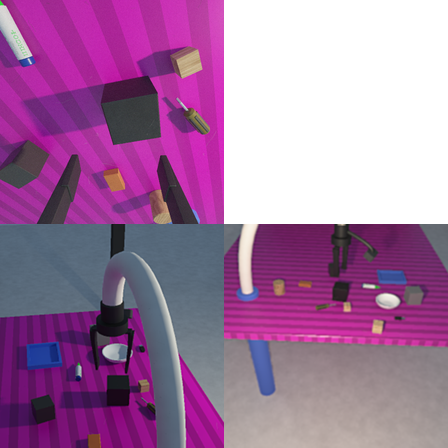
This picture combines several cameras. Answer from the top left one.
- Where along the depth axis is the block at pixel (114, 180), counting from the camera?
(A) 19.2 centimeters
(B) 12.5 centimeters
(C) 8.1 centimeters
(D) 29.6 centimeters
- D
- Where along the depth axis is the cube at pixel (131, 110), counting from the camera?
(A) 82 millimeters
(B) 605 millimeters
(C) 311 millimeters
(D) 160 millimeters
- D
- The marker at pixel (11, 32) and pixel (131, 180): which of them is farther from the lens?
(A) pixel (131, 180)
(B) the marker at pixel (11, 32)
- A
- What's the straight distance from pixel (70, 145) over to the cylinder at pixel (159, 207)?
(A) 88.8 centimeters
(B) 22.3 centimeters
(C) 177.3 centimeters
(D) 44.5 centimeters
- B
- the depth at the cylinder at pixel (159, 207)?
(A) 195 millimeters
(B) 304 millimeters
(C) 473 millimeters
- B
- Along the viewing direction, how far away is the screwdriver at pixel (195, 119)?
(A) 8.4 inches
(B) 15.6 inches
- A
